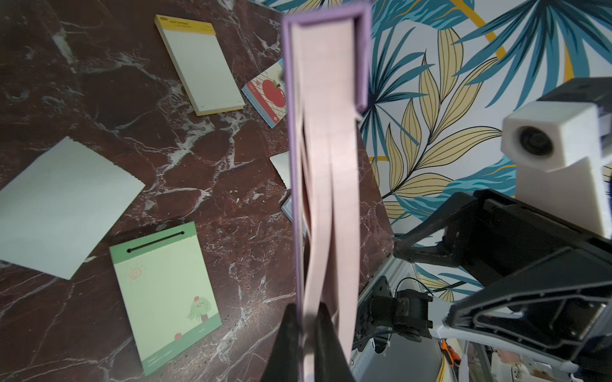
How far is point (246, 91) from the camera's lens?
42.6 cm

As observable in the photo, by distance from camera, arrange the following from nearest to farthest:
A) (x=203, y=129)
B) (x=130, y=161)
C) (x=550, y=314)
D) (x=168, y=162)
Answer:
(x=550, y=314) → (x=130, y=161) → (x=168, y=162) → (x=203, y=129)

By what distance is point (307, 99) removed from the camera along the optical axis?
0.204 ft

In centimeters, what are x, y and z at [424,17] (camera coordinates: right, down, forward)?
(32.9, -44.8, 59.1)

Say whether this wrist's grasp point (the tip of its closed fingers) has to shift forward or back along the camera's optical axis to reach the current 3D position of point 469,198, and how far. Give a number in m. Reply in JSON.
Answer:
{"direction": "forward", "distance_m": 0.087}

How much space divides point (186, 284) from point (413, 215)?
710mm

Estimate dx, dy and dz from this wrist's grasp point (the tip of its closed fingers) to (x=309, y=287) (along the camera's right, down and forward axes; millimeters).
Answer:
(1, -17, -16)

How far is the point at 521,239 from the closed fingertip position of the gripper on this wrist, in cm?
17.1

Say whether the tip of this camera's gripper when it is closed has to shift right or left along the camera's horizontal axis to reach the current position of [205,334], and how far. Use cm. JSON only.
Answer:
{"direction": "left", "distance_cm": 13.5}

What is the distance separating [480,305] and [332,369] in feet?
0.374

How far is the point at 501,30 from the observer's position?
1.641 ft

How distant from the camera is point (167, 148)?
12.42 inches

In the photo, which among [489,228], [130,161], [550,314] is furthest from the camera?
[130,161]

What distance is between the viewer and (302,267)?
0.080 meters

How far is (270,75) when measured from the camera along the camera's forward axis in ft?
1.533

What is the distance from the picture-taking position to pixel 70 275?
0.742 ft

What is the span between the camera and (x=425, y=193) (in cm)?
70.4

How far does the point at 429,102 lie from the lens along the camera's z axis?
24.79 inches

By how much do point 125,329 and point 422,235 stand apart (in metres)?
0.334

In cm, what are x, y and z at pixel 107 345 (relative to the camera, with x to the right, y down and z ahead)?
(-21.8, 16.1, 23.6)

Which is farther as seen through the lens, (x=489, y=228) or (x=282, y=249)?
(x=282, y=249)

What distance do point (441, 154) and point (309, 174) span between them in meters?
0.713

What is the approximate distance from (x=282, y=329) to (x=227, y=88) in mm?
407

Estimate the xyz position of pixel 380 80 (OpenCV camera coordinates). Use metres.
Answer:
(0.247, -0.341, 0.706)

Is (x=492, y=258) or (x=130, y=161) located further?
(x=130, y=161)

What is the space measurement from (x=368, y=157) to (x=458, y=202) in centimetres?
56.1

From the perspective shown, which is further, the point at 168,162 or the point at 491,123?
the point at 491,123
